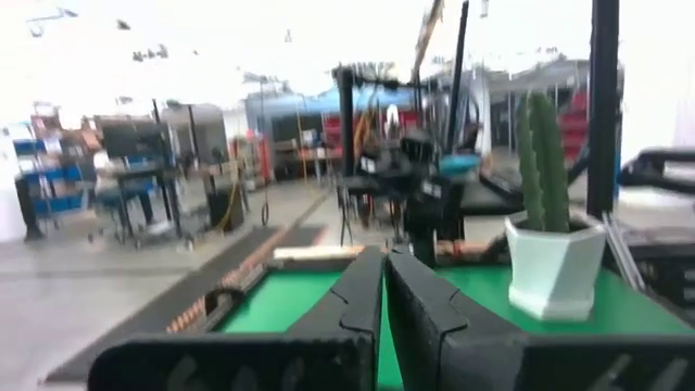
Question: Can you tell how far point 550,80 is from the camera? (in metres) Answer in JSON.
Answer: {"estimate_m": 3.73}

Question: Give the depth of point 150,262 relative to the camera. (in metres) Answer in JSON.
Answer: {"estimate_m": 2.83}

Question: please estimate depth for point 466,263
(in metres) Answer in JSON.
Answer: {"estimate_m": 0.70}

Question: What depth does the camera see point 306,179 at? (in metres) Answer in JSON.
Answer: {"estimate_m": 4.80}

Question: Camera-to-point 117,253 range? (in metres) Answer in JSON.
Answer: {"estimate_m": 3.08}

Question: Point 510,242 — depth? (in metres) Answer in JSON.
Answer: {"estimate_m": 0.58}

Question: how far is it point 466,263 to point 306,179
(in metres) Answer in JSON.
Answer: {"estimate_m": 4.20}

